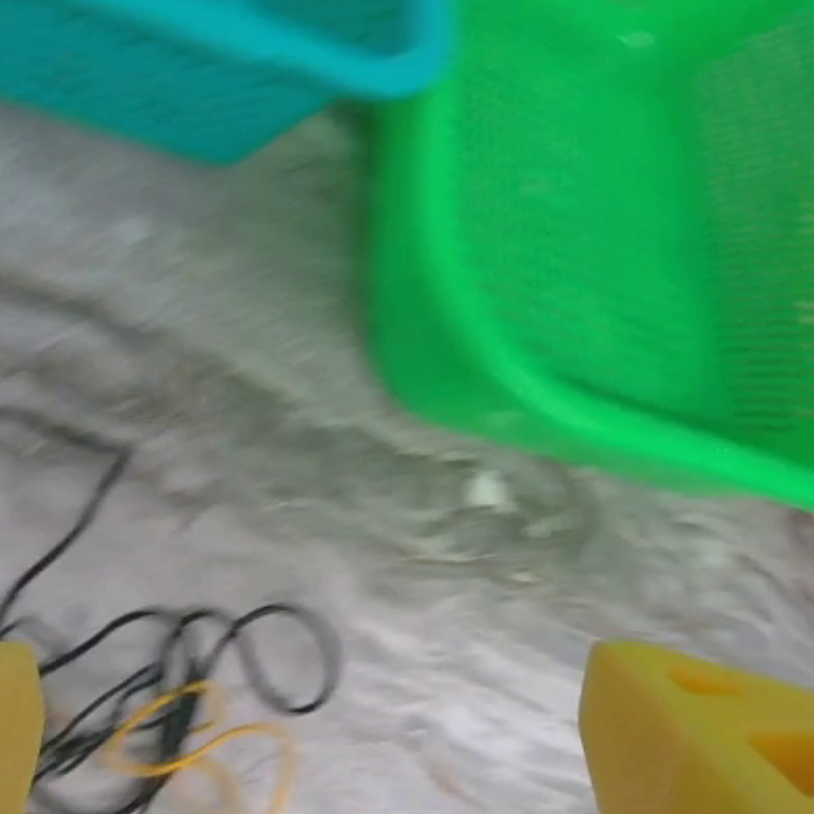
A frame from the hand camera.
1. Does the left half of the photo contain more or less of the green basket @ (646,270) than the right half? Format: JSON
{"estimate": "less"}
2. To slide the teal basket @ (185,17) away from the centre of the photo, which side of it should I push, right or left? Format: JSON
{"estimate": "right"}
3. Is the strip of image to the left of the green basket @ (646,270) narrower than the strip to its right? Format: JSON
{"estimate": "no"}
